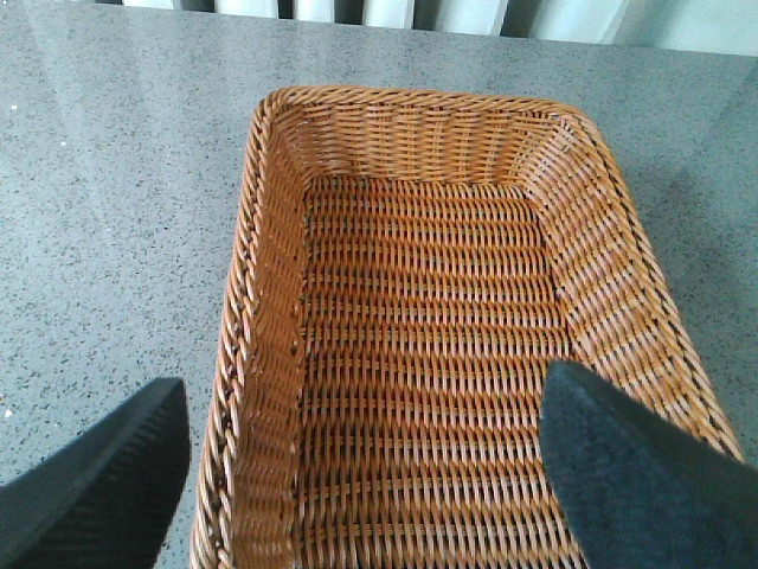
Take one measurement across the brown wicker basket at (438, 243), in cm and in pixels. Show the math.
Physical size ≈ 23.8 cm
Opposite edges: (222, 327), (681, 327)
Size in the image = 681 − 222 = 459 px
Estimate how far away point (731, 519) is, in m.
0.062
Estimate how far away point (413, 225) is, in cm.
40.9
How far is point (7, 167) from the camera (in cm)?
42.1
